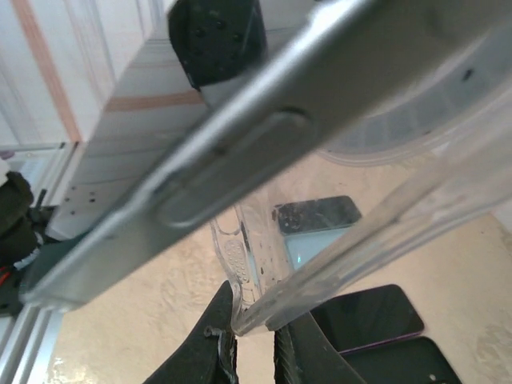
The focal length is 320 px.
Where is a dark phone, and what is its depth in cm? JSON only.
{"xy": [374, 316], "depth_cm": 40.9}
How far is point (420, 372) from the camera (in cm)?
36.2
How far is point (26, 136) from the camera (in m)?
0.689
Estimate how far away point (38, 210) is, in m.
0.533
